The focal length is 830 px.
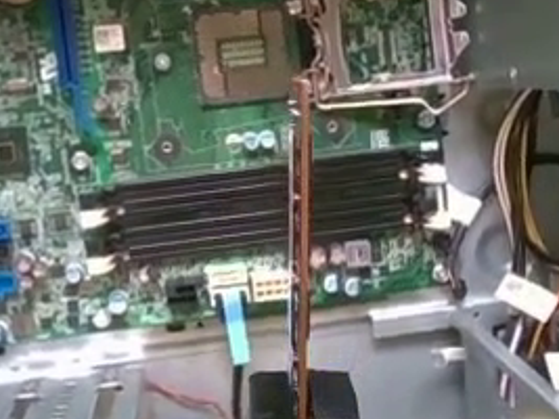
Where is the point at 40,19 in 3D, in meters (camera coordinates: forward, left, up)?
(0.351, 0.104, 0.083)

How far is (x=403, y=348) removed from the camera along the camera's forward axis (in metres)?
0.41

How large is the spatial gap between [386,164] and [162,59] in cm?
11.0

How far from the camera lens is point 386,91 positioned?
0.36m

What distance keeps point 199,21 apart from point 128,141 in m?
0.06

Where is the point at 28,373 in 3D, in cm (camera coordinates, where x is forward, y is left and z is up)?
(38.4, 11.7, -7.6)

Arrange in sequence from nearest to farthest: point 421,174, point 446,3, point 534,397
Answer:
point 534,397 → point 446,3 → point 421,174

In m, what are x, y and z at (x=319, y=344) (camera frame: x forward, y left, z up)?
(0.408, -0.019, -0.065)

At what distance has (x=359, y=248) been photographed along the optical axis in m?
0.38

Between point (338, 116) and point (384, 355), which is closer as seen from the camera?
point (338, 116)

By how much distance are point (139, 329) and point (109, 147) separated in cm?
8.8

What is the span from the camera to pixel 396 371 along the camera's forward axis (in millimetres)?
414

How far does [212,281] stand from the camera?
37.4 centimetres

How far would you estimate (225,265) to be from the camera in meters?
0.38

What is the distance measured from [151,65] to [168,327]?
122 millimetres

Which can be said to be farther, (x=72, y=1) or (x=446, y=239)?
(x=446, y=239)

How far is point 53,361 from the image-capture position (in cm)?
38.6

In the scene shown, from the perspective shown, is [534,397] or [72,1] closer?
[534,397]

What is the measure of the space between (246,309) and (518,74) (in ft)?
0.51

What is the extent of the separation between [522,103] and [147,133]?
16.7 centimetres

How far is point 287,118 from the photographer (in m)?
0.37

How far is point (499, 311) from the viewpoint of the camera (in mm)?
400

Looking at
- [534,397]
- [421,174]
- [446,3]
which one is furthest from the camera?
[421,174]
